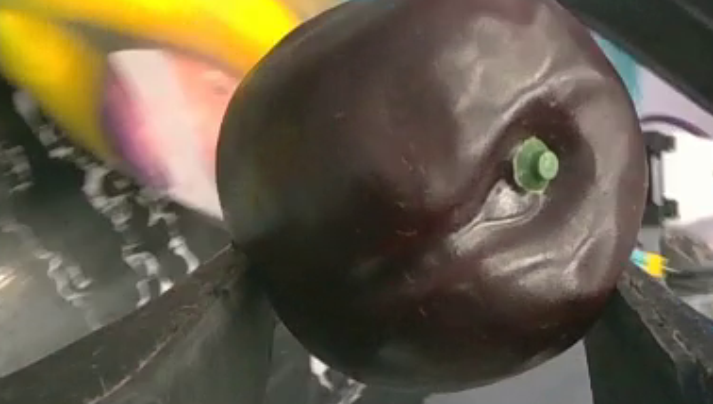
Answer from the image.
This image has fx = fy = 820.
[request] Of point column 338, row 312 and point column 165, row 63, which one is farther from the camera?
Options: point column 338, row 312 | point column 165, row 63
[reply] point column 165, row 63
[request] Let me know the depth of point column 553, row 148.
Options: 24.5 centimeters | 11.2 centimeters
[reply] 11.2 centimeters
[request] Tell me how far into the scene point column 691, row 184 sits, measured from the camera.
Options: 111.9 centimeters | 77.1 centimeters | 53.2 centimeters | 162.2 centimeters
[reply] 53.2 centimeters
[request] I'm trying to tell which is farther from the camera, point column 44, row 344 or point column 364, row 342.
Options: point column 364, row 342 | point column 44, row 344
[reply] point column 44, row 344
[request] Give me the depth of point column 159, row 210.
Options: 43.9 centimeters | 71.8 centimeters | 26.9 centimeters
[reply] 43.9 centimeters
